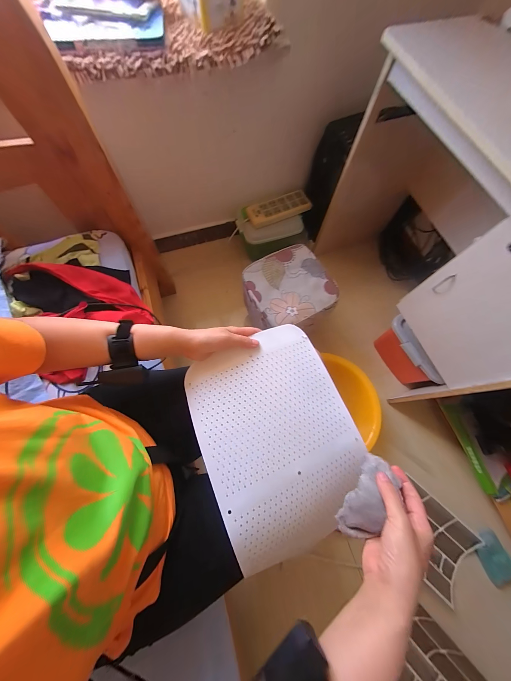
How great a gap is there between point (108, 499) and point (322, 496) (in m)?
0.31

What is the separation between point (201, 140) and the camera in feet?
2.53

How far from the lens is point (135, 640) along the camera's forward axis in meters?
0.35

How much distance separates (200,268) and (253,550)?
41.69 inches

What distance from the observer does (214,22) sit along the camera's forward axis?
549 millimetres

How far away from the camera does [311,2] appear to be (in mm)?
819

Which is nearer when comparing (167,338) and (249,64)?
(167,338)

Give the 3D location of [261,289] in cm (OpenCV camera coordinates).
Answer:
(1.9, -16.8, 79.0)

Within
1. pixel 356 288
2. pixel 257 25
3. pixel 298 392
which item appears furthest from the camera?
pixel 356 288

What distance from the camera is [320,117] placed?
0.84 meters

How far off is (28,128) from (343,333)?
1214mm

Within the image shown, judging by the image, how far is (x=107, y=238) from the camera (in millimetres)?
667

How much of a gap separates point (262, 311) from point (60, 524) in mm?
636

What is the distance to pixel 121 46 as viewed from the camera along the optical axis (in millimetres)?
500

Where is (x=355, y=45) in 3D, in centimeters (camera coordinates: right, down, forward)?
(41.8, -123.4, 100.9)

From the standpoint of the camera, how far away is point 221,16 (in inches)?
21.23

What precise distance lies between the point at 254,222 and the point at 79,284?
668mm

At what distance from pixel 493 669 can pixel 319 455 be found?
1.17m

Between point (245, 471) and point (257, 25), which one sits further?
point (257, 25)

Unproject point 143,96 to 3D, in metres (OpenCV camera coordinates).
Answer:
(-0.273, -0.594, 0.586)

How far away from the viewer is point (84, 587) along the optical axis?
0.21 meters

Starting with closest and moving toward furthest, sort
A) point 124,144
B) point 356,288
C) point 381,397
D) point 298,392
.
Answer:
point 298,392 < point 124,144 < point 381,397 < point 356,288

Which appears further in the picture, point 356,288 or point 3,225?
point 356,288
